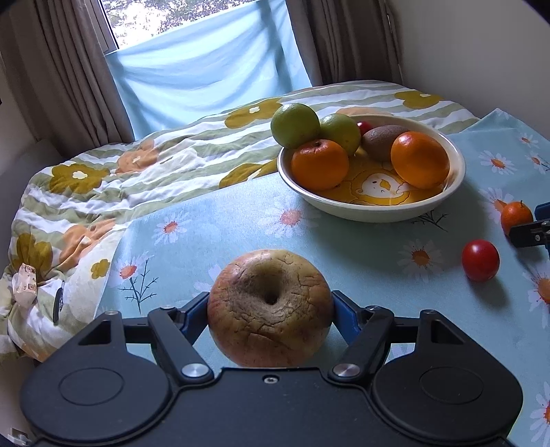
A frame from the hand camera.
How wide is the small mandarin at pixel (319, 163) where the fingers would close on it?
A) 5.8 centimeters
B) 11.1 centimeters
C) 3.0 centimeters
A
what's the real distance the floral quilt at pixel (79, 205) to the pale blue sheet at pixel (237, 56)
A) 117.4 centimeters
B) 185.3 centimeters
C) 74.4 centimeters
A
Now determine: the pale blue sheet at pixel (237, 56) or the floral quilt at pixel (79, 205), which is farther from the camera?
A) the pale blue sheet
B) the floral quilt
A
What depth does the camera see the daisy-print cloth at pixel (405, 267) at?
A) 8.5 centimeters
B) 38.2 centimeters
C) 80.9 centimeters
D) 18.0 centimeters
D
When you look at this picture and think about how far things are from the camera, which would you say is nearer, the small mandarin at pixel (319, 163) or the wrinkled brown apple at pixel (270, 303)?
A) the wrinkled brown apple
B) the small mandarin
A
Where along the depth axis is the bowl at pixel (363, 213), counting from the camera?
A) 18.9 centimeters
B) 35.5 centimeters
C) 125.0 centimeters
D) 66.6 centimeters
A
